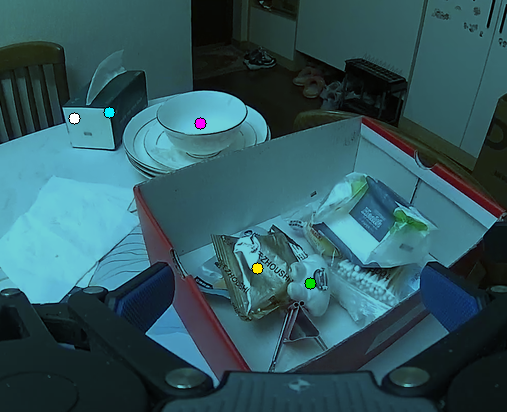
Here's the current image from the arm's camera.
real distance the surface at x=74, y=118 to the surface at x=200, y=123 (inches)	8.1
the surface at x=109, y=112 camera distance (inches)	20.4
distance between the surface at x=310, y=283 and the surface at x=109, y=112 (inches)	15.2
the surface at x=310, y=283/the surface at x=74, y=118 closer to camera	surface at x=310, y=283
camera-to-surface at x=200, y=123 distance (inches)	20.1
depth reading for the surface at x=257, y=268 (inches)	13.1
